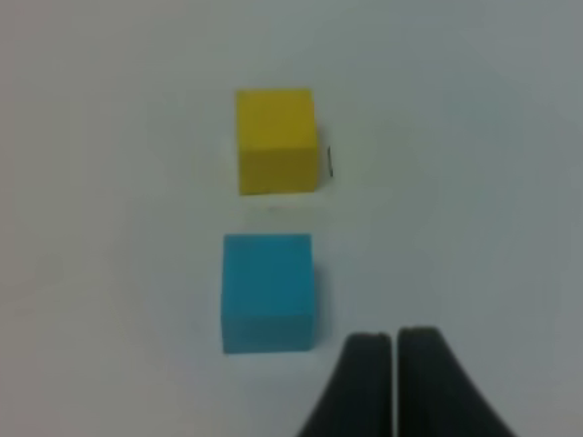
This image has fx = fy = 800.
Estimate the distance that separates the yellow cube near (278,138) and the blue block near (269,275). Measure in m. approx. 0.075 m
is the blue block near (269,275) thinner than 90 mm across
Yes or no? yes
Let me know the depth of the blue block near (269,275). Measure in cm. approx. 34.3 cm
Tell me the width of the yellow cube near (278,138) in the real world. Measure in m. approx. 0.038 m
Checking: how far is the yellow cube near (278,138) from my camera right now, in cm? approx. 38.7 cm
